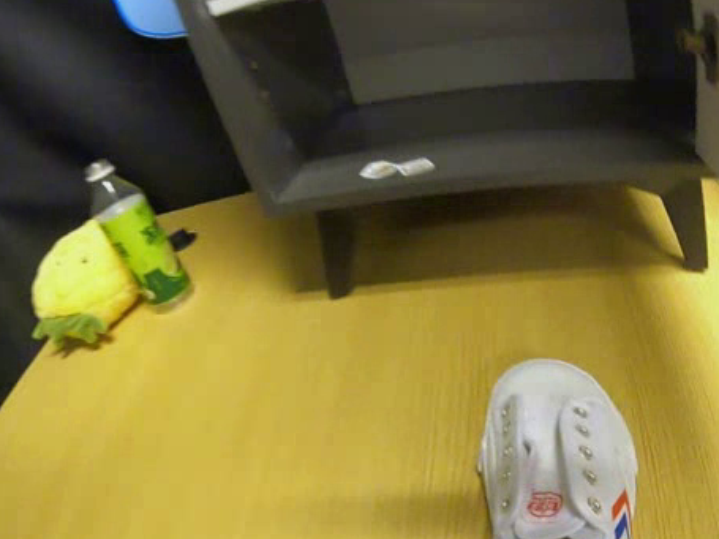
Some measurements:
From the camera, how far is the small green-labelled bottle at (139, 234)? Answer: The camera is separated from the small green-labelled bottle at (139, 234) by 45.9cm.
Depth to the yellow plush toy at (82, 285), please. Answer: The camera depth at the yellow plush toy at (82, 285) is 48.0cm.
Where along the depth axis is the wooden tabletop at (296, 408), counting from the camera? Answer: The distance from the camera to the wooden tabletop at (296, 408) is 33.7cm.
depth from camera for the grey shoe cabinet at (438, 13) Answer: Seen from the camera, the grey shoe cabinet at (438, 13) lies at a depth of 47.3cm.
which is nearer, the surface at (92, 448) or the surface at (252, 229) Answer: Between the surface at (92, 448) and the surface at (252, 229), the lens is nearest to the surface at (92, 448).
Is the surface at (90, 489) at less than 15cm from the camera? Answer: No.
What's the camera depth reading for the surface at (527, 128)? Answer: Looking through the camera, the surface at (527, 128) is about 37.7cm away.
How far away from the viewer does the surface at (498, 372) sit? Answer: The surface at (498, 372) sits 31.7cm from the camera.
